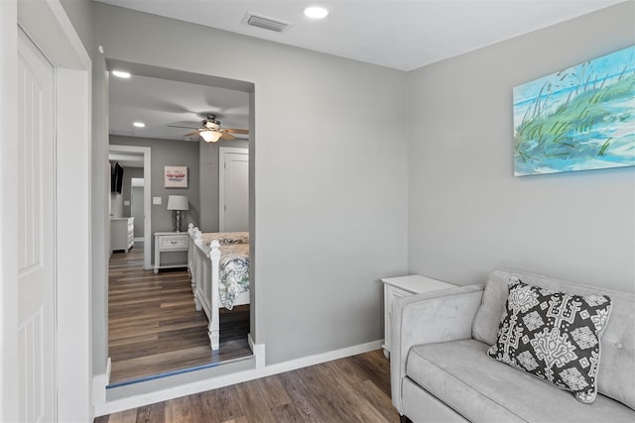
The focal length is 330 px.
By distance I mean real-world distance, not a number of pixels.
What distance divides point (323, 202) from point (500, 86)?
5.14 feet

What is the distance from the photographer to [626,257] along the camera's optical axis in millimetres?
1778

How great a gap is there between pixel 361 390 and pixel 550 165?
197 centimetres

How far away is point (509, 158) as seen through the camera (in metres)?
2.34

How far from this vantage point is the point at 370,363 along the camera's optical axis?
9.06 feet

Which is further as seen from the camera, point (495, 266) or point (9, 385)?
point (495, 266)

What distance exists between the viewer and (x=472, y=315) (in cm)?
216

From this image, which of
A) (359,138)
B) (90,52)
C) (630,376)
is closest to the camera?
(630,376)

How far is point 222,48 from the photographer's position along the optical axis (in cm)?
237

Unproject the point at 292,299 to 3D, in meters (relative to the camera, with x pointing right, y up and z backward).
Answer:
(-0.20, -0.71, -2.66)

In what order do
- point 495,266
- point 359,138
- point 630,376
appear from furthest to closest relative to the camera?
point 359,138
point 495,266
point 630,376

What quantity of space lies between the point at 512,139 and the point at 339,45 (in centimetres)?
146

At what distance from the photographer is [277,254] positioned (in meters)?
2.59

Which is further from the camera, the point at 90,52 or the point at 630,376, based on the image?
the point at 90,52

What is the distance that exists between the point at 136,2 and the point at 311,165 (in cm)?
156

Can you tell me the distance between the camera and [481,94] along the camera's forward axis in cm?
251

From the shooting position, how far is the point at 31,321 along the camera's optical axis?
1.48 meters

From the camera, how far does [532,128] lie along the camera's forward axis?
84.7 inches

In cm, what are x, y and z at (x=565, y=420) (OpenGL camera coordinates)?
(98, -83, -130)

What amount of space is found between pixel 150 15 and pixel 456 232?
2749 mm

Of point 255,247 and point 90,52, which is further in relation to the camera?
point 255,247

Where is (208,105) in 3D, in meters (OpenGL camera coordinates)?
(-1.40, 1.37, -4.25)

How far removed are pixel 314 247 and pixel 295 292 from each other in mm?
399
